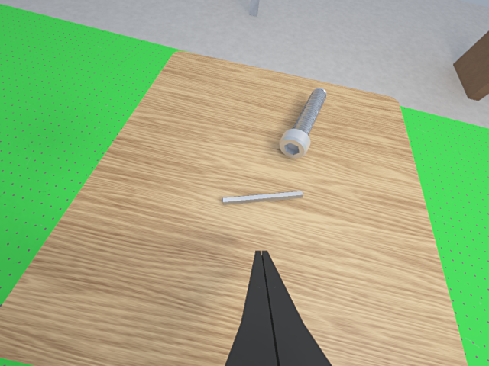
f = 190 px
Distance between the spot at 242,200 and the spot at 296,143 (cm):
8
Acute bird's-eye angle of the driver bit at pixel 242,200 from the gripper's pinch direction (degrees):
8
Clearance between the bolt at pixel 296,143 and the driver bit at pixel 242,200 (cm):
4
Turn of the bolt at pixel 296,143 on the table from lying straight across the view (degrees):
63
